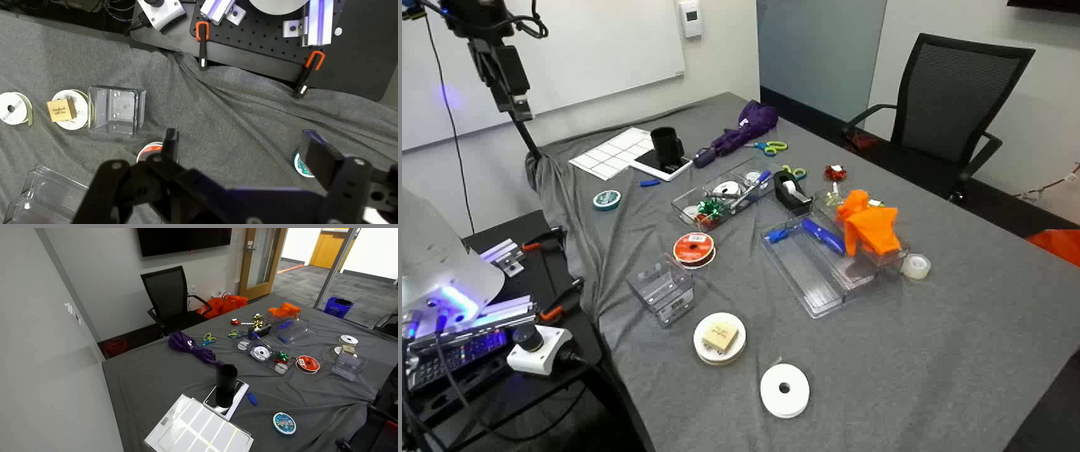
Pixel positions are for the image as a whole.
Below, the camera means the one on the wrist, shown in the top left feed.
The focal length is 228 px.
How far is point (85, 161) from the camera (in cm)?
60.9
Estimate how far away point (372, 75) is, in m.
0.508
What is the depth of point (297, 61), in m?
0.514
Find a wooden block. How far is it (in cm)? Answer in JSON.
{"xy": [60, 110], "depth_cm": 54.1}
